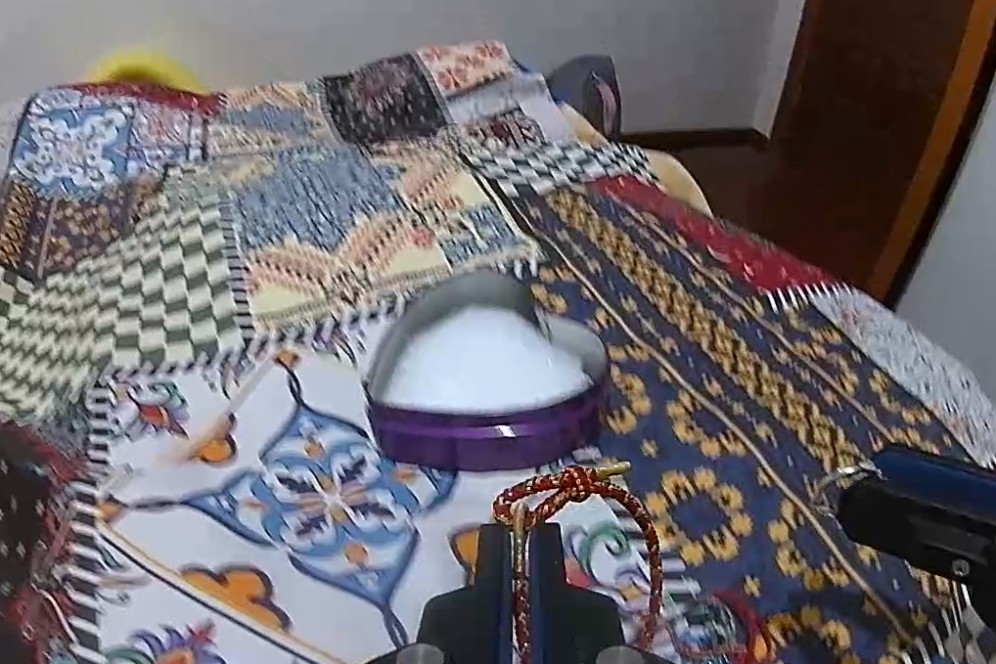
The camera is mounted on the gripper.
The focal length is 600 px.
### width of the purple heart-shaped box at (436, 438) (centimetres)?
9.6 centimetres.

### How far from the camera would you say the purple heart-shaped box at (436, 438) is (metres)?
0.234 metres.

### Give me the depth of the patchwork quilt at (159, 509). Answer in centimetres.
18.7 centimetres.

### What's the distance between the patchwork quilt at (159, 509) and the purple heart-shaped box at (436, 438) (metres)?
0.111 metres.

